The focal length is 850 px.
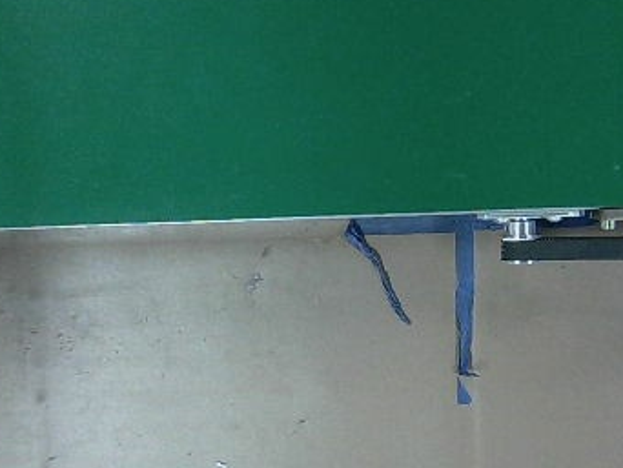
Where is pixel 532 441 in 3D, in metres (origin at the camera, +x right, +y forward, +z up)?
(0.125, 0.470, -0.117)

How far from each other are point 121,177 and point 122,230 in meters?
0.081

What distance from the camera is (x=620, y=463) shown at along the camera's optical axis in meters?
0.465

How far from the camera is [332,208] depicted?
40.2 cm

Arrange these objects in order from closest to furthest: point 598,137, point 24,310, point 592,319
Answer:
point 598,137
point 592,319
point 24,310

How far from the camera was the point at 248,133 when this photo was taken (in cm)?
40.6

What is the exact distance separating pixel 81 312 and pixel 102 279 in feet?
0.076

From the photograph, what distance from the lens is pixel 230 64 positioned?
405 mm

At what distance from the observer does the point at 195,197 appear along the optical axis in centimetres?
40.9

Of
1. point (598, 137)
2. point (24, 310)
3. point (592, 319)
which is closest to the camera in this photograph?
point (598, 137)

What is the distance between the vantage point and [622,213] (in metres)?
0.386

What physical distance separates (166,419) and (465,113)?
0.245 m

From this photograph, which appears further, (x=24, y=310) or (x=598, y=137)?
(x=24, y=310)

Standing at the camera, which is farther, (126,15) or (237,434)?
(237,434)

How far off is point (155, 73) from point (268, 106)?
0.183 feet

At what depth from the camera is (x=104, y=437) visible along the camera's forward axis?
1.626 ft

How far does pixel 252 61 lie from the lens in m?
0.404

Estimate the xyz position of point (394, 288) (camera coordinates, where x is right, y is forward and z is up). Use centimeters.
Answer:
(4.7, 47.4, -3.1)

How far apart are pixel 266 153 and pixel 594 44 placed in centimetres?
16.0

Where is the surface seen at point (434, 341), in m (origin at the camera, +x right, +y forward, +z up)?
(0.069, 0.473, -0.061)

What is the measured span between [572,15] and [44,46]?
9.77 inches

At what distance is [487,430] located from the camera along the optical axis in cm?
47.2

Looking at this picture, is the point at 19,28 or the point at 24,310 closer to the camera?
the point at 19,28
